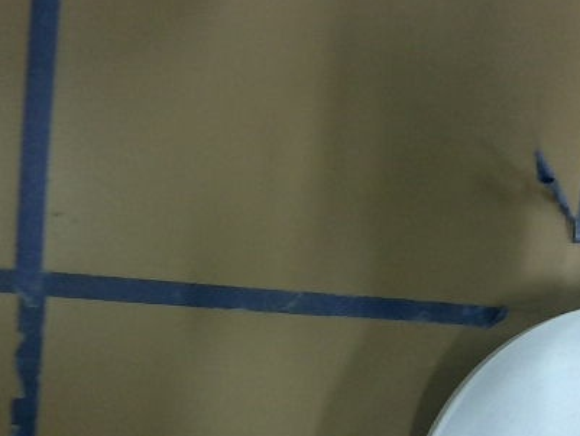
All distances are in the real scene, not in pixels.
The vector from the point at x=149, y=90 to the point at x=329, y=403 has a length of 15.3 centimeters.
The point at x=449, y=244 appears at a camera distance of 30.1 centimeters.
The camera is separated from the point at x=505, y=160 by 30.4 centimeters.
